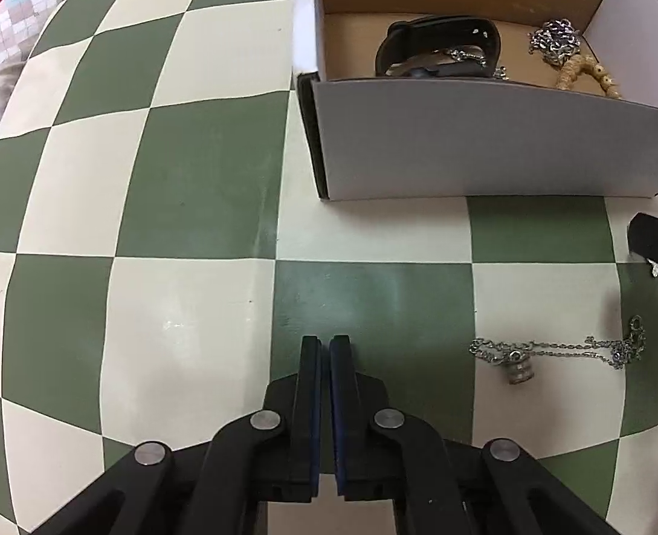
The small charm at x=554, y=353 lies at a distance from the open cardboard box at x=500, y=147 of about 8.2 centimetres.
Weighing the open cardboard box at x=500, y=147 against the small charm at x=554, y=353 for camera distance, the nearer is the open cardboard box.
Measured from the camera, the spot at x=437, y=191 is 13.5 centimetres away.
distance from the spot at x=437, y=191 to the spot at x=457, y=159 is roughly 2.4 centimetres
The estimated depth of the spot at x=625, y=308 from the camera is 12.6 centimetres.
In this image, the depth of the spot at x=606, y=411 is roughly 11.6 centimetres.
